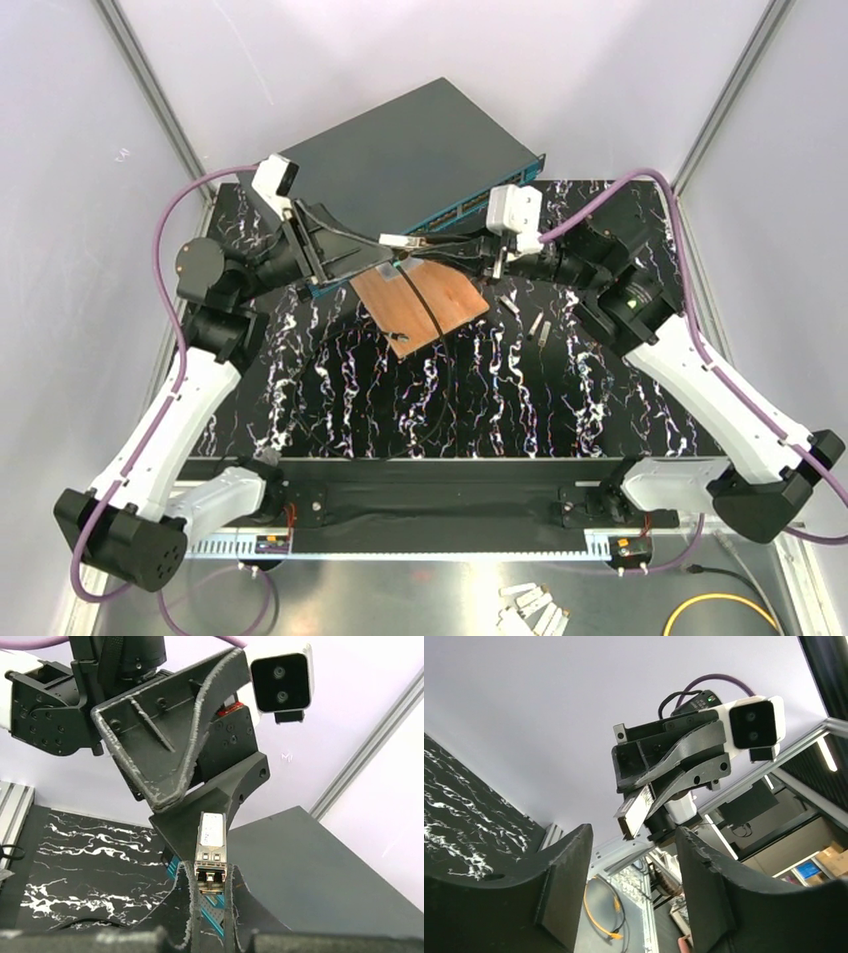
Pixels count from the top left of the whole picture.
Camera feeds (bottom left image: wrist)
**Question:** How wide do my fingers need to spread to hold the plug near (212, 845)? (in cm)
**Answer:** 1.3 cm

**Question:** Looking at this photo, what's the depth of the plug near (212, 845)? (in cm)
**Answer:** 15.1 cm

